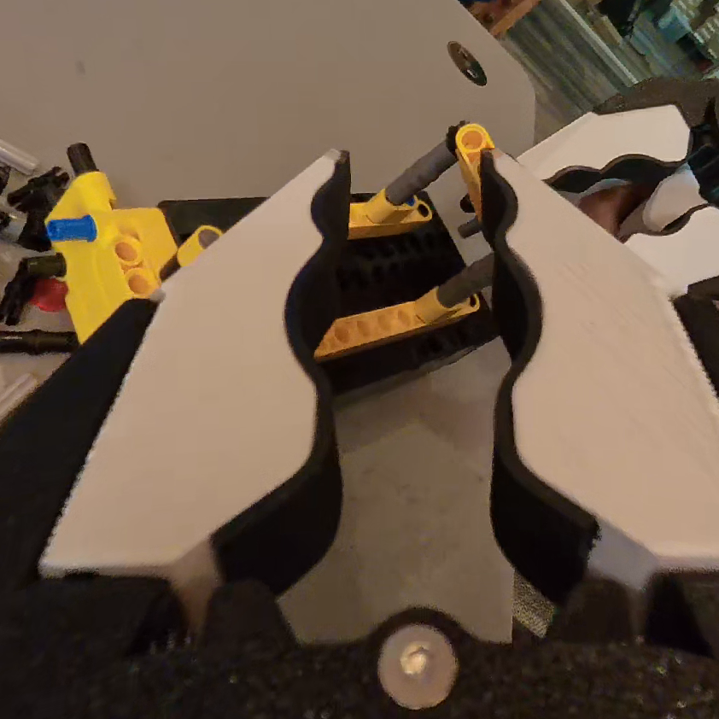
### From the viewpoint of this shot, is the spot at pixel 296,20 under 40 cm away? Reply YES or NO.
YES

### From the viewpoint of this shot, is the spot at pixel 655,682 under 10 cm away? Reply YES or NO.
YES

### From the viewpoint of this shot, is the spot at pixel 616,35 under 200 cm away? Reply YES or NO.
NO

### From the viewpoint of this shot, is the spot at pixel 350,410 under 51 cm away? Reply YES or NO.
YES

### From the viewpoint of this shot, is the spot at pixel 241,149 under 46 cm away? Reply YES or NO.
YES

